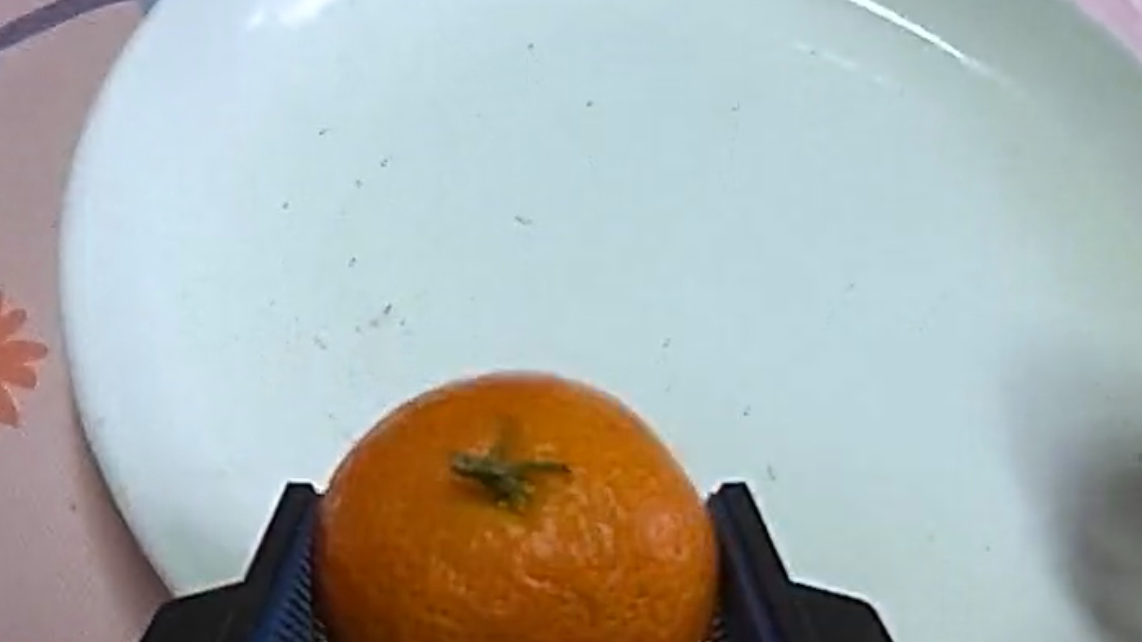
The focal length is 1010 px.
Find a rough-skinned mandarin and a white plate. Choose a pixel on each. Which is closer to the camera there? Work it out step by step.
Rough-skinned mandarin: at (521, 572), depth ≈ 9.2 cm
White plate: at (611, 171), depth ≈ 21.6 cm
Compare the depths: 9.2 < 21.6
Closer: rough-skinned mandarin
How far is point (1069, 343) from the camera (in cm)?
19.7
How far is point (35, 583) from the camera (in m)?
0.150
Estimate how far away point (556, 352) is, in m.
0.184
